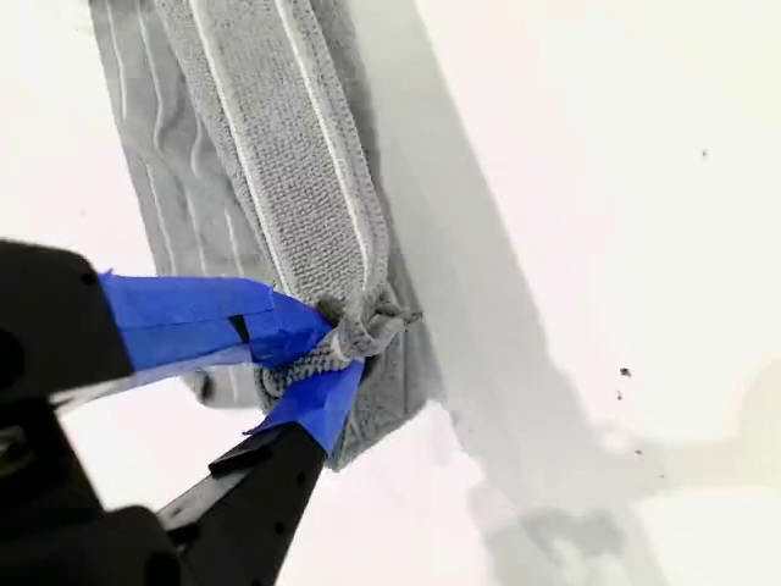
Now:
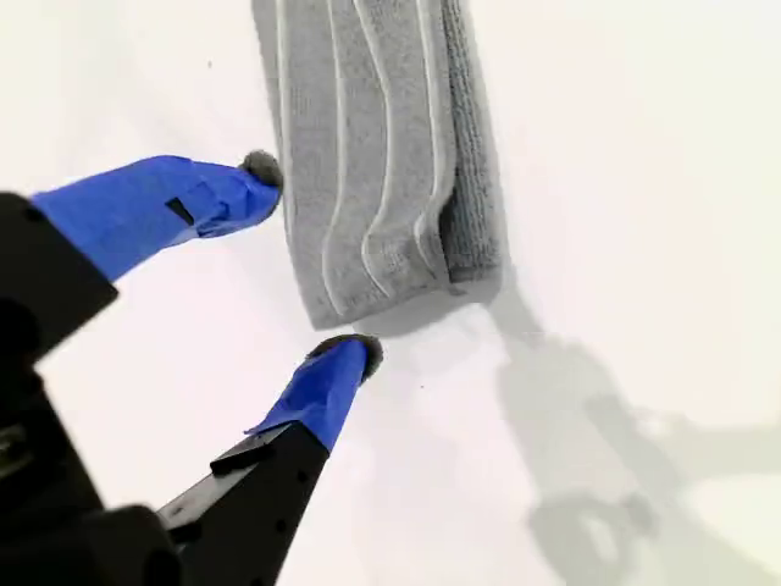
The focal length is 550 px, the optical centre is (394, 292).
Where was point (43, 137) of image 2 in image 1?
out of view
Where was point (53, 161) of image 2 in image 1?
out of view
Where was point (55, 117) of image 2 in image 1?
out of view
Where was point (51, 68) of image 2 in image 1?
out of view
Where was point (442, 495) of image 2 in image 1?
out of view
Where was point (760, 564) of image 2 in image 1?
out of view
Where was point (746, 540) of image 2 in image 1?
out of view
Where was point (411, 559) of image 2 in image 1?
out of view
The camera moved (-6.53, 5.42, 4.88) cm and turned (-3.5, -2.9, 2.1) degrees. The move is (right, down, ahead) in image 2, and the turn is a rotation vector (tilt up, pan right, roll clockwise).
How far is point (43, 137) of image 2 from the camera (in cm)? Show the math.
Same point in image 1: out of view, so can't triangulate
Depth by eye: about 36.9 cm
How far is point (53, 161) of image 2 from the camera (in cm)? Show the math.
Same point in image 1: out of view, so can't triangulate
Depth by eye: about 37.0 cm
